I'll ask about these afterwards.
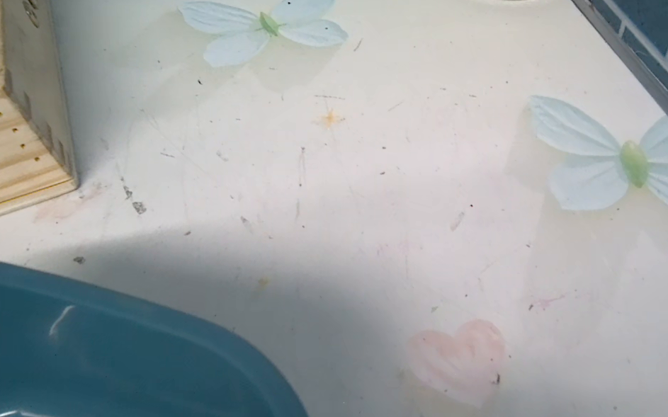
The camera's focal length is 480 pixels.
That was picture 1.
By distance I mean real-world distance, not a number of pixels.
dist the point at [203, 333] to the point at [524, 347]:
11.6 centimeters
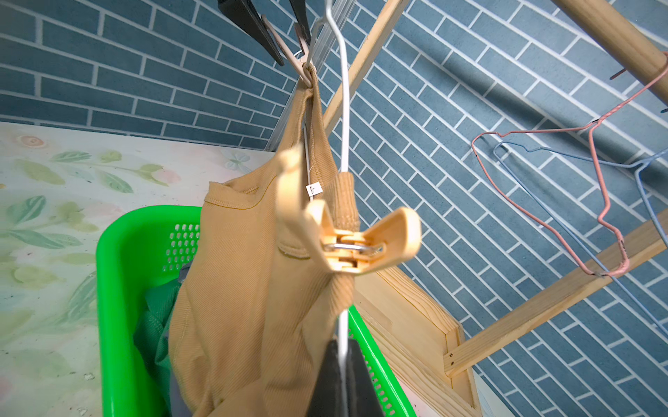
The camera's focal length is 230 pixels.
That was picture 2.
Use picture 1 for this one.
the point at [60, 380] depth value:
16.3 centimeters
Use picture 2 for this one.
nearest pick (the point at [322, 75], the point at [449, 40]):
the point at [449, 40]
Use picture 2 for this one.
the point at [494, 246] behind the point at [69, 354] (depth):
35.2 centimeters
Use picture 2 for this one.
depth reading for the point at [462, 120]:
56.7 centimeters
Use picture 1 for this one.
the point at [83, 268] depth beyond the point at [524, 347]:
5.2 centimeters
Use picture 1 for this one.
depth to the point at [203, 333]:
12.1 centimeters
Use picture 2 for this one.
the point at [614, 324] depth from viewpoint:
47.8 centimeters
